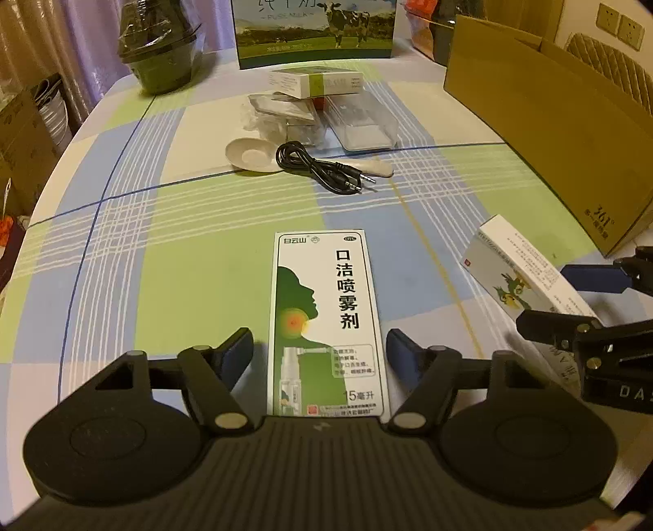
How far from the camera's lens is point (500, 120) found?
302 mm

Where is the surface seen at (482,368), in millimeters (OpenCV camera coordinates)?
(53, 35, 86)

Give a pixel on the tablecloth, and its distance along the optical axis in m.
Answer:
(183, 286), 0.198 m

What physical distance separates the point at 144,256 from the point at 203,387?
7.08 inches

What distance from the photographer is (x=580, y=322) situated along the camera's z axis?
108mm

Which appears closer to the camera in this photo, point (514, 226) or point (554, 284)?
point (554, 284)

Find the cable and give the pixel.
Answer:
(318, 167)

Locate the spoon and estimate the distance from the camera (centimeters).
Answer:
(253,155), 27.7 centimeters

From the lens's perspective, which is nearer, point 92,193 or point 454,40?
point 92,193

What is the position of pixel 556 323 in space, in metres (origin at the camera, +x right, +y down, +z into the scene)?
(0.120, 0.032, 0.119)

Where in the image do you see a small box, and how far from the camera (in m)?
(316,82), 0.260 m

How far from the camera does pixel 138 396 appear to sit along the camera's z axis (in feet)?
0.20

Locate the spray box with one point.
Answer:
(326, 322)

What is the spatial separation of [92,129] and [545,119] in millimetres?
613

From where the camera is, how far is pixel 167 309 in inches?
7.37

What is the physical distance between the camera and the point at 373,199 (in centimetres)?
24.7

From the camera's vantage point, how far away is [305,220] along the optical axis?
234 mm

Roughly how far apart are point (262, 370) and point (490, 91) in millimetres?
394

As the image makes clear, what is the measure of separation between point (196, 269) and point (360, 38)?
468mm

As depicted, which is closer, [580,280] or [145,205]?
[580,280]

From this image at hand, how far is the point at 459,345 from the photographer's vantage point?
17.1 centimetres

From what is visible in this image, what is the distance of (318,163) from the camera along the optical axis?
25.6 cm
